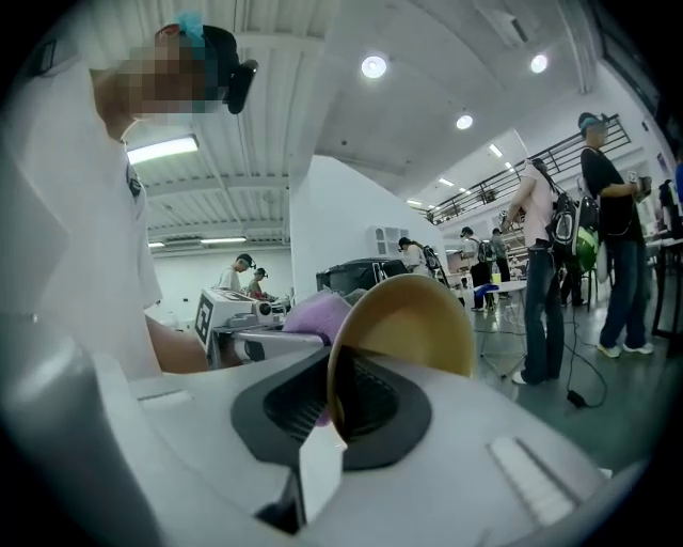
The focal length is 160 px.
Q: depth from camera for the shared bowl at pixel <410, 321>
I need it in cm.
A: The depth of the shared bowl at pixel <410, 321> is 12.1 centimeters.
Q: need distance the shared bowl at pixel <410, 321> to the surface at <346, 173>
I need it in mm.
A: The direct distance between the shared bowl at pixel <410, 321> and the surface at <346, 173> works out to 3581 millimeters.
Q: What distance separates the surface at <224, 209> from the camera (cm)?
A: The depth of the surface at <224, 209> is 288.0 centimeters.
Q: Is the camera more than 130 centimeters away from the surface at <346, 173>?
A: Yep.
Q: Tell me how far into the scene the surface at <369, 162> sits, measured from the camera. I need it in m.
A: The surface at <369, 162> lies at roughly 5.470 meters from the camera.
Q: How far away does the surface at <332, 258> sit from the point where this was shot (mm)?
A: The estimated depth of the surface at <332, 258> from the camera is 2662 millimeters.
